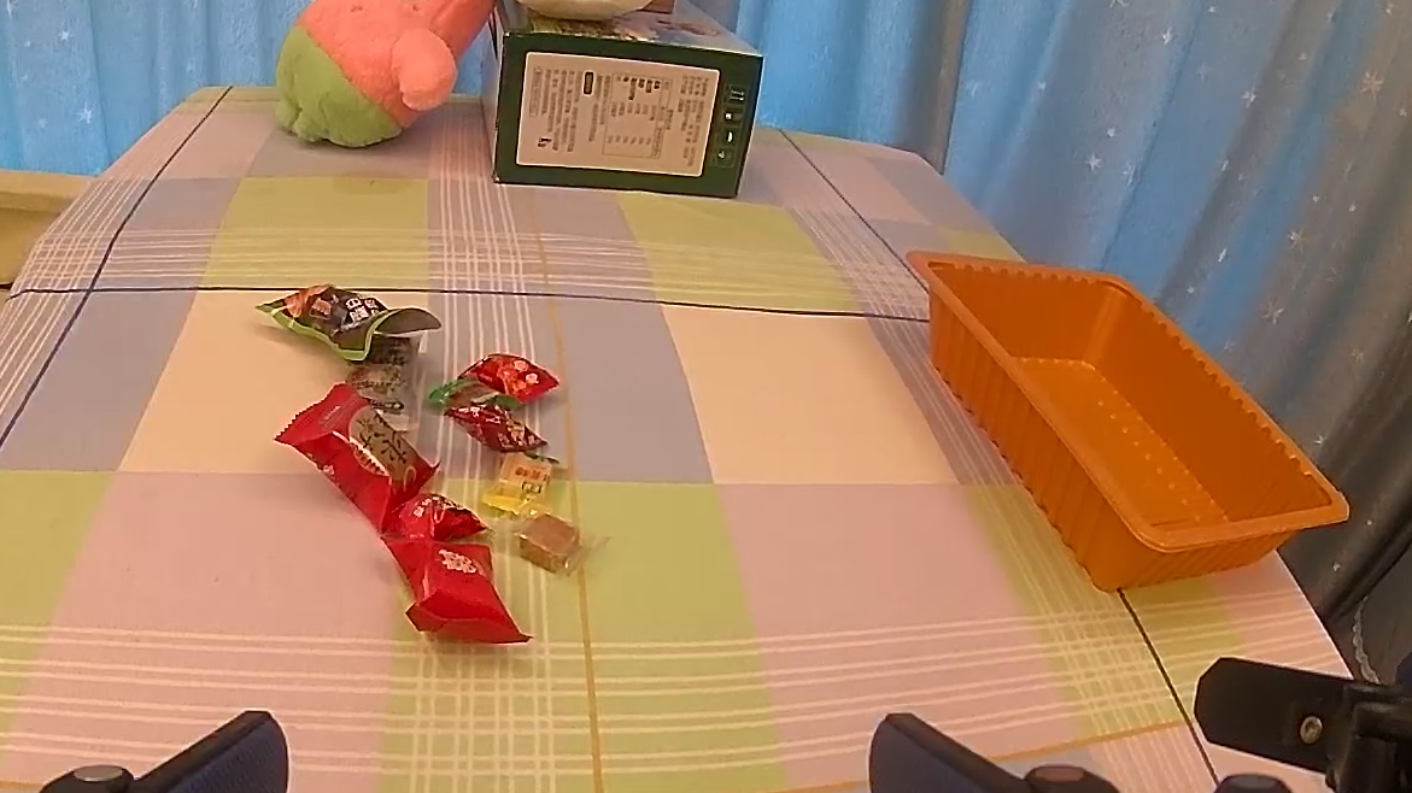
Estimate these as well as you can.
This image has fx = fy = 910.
What's the actual width across the red packet seen at <339, 433> in inches? Answer: roughly 1.4 inches
How far is the orange tray seen at <1136, 444> from me, looking through this camera in inches? Answer: roughly 20.8 inches
the green box seen at <648, 101> vs the pastel checked cloth seen at <98, 569>, which is further away Answer: the green box
What is the true length of the red packet seen at <339, 433>, not its size in pixels in inches? Answer: roughly 2.4 inches
